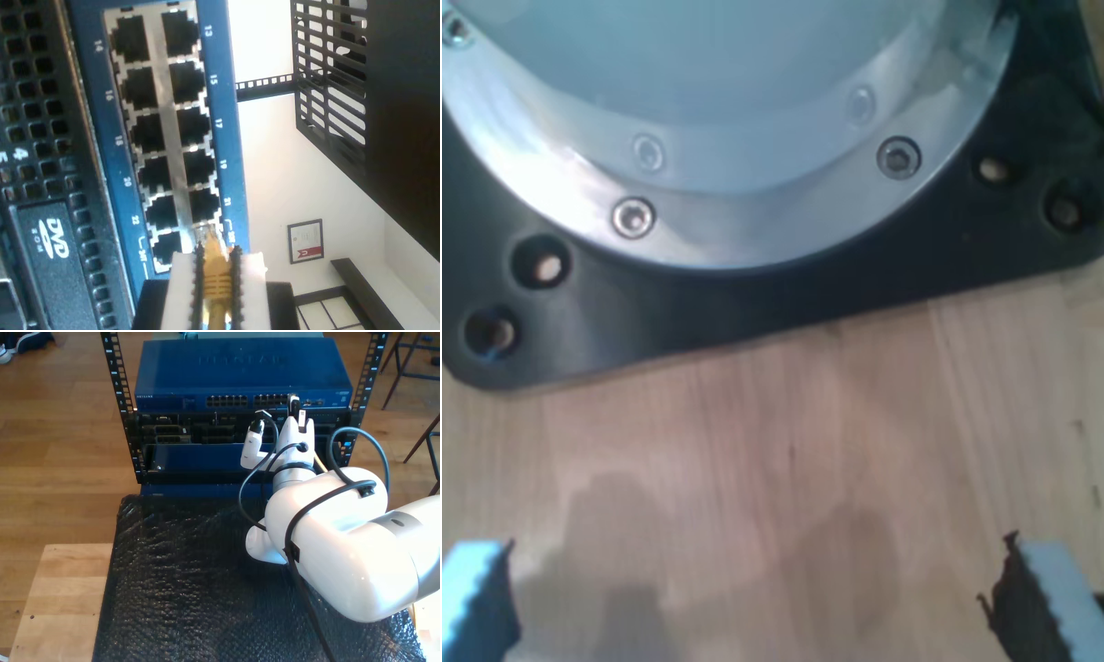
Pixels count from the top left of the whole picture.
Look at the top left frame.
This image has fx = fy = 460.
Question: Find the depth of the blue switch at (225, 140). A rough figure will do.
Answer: roughly 15 cm

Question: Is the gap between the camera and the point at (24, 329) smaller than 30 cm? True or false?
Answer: true

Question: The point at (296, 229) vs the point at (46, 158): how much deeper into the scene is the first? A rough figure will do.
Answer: roughly 398 cm

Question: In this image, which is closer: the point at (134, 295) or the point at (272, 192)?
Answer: the point at (134, 295)

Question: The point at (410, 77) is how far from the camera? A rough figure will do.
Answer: roughly 32 cm

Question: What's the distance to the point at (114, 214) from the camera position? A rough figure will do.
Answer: roughly 15 cm

